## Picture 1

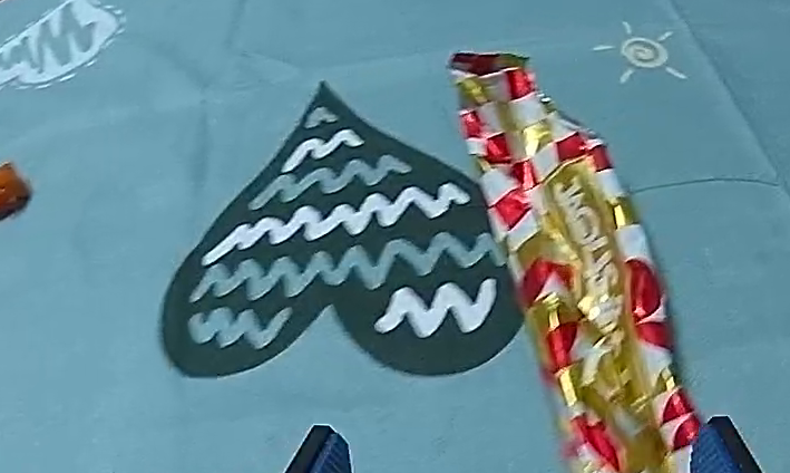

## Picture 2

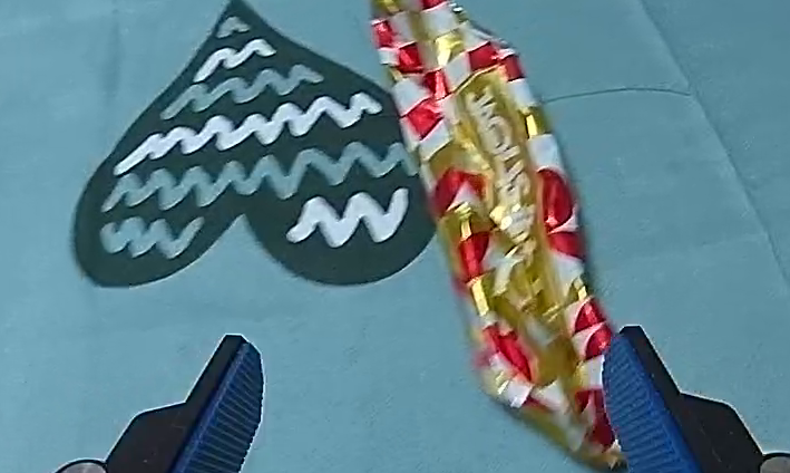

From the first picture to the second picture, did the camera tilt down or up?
down
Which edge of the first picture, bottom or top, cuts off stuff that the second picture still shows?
bottom
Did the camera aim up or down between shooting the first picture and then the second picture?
down
